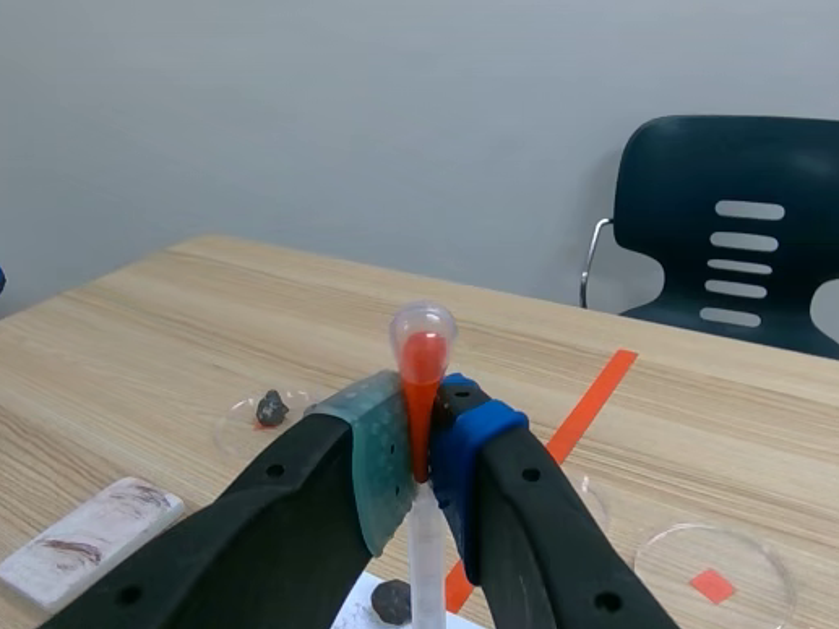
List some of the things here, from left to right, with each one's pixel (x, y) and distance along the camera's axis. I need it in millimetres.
1. clear petri dish: [237, 433], 530 mm
2. orange tape strip: [567, 436], 499 mm
3. clear petri dish: [583, 483], 455 mm
4. red square: [709, 582], 377 mm

